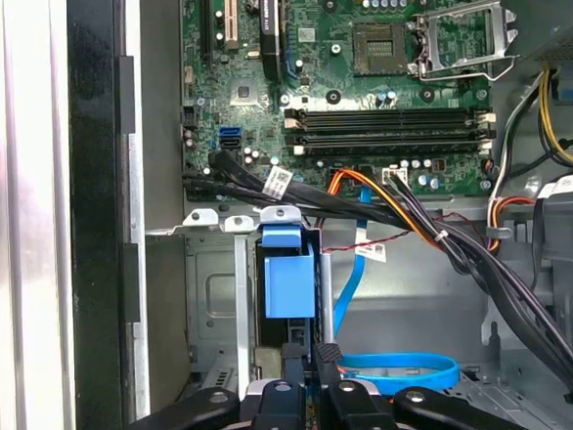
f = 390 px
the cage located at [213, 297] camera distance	32.4 cm
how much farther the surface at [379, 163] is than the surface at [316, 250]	12.5 cm
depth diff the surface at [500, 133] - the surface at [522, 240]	4.8 cm
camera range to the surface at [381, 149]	29.1 cm
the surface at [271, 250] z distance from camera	17.0 cm
